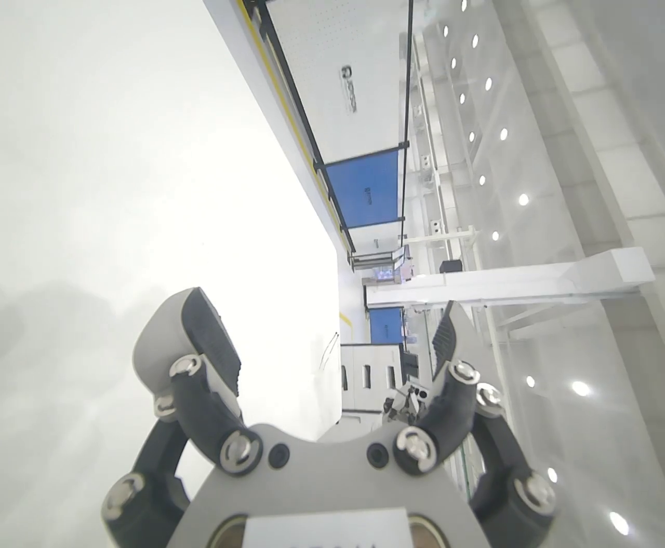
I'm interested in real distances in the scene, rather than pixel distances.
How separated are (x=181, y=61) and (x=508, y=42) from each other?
5.601 meters

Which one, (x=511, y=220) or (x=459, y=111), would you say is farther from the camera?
(x=459, y=111)

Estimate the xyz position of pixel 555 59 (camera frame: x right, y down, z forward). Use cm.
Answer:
(275.8, -278.9, 263.0)

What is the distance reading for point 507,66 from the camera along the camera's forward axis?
11.256ft

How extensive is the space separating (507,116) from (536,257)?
7.559ft

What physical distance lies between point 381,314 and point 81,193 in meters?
4.352

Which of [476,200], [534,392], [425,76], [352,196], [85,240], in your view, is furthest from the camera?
[425,76]

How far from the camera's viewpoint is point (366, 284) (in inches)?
167.65

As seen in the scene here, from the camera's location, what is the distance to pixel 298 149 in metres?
2.098

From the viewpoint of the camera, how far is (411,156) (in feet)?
16.513

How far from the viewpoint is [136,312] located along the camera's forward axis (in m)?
0.179

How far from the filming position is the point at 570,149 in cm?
264.5

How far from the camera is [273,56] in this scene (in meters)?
1.736

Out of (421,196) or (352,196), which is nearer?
(352,196)

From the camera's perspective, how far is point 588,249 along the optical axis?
255.9cm

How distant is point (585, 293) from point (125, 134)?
3710 millimetres

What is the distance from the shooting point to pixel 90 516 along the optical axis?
0.132m

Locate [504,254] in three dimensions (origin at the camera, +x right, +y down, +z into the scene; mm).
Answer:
(2872, -577, 3801)

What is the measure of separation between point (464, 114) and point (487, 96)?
69.6cm

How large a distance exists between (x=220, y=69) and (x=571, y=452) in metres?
4.455

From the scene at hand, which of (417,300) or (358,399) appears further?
(417,300)

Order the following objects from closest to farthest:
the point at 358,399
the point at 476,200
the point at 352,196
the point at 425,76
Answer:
the point at 358,399, the point at 352,196, the point at 476,200, the point at 425,76

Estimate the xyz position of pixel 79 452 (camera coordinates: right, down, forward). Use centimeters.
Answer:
(-14.9, 9.8, 13.4)
